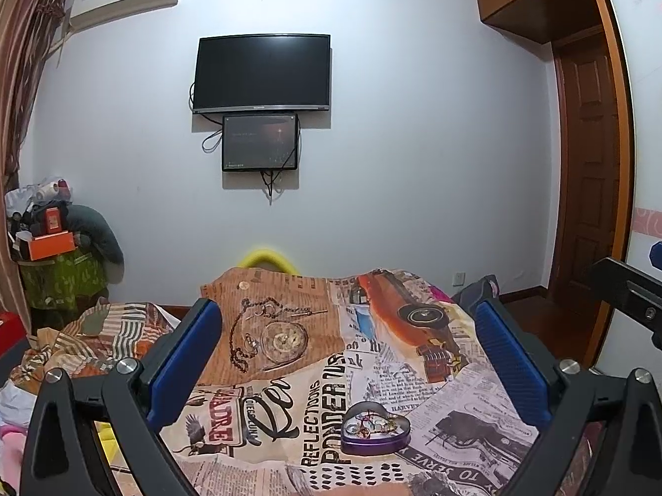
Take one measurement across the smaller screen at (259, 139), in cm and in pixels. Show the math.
Actual span ≈ 28.4 cm
Edge pixels: (259, 114), (259, 170)
Span in the image = 170 − 114 = 56 px
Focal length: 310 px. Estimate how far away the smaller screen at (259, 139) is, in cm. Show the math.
Depth = focal length × actual span / span in the image = 310 × 28.4 / 56 = 157.2 cm
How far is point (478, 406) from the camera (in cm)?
39.7
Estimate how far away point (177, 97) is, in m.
1.40
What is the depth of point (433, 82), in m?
1.68
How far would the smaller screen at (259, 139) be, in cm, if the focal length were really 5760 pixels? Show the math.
Depth = focal length × actual span / span in the image = 5760 × 28.4 / 56 = 2921.1 cm
